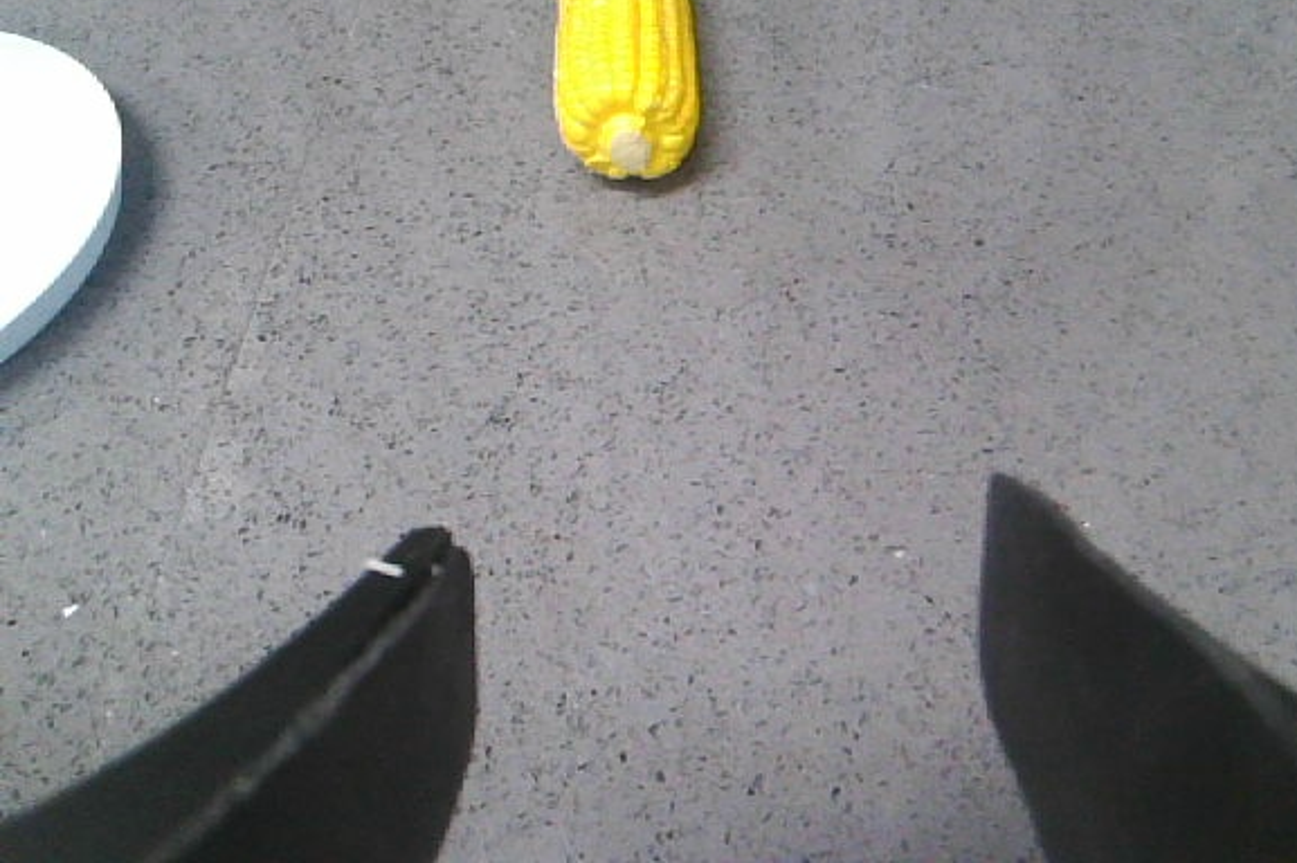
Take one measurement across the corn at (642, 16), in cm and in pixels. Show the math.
Physical size ≈ 5.0 cm
Edge pixels: (558, 16), (695, 16)
Apparent size = 695 - 558 = 137 px
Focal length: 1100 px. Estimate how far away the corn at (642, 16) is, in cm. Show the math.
Distance = focal length × physical size / apparent size = 1100 × 5.0 / 137 = 40.1 cm
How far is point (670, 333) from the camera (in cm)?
35.2
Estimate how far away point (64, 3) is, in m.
0.457
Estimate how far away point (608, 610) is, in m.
0.295
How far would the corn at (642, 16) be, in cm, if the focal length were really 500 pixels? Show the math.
Distance = focal length × physical size / apparent size = 500 × 5.0 / 137 = 18.2 cm
